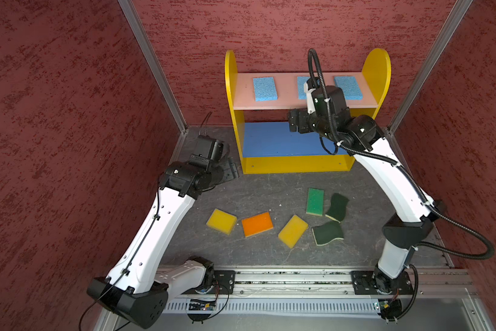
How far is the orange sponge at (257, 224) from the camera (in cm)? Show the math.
Actual size ≈ 12.3 cm
Endpoints: (242, 228), (272, 220)
Size in the image = √((272 − 242)² + (228 − 220)²) = 31 px
Focal length ≈ 220 px
Distance from the camera = focal length × actual size / size in the image = 220 × 12.3 / 31 = 87.3 cm
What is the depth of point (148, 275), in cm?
39.3
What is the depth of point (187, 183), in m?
0.449
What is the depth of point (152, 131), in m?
0.984
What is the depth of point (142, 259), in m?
0.388
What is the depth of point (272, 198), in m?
0.967
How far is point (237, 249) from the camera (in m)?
0.834
